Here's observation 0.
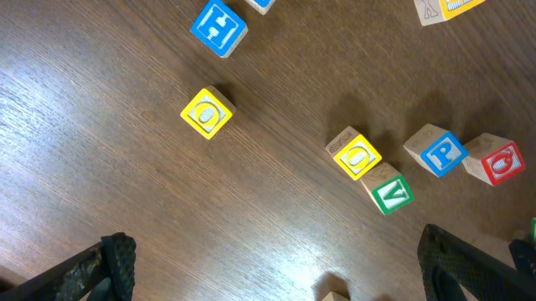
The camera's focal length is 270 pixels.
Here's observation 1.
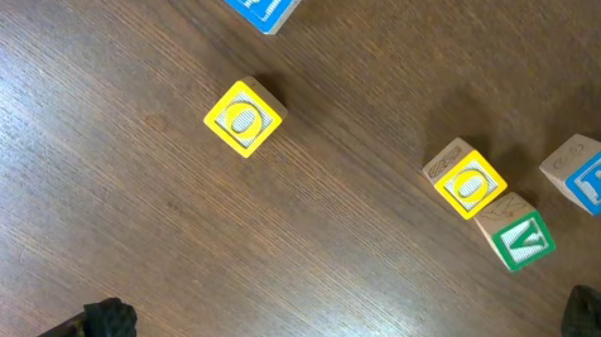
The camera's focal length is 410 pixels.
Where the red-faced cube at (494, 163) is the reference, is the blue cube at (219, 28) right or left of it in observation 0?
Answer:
left
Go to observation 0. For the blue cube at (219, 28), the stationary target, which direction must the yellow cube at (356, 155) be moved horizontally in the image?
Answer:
left
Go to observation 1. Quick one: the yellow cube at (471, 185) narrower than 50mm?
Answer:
Yes.
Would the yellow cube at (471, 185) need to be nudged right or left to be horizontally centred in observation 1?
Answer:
left
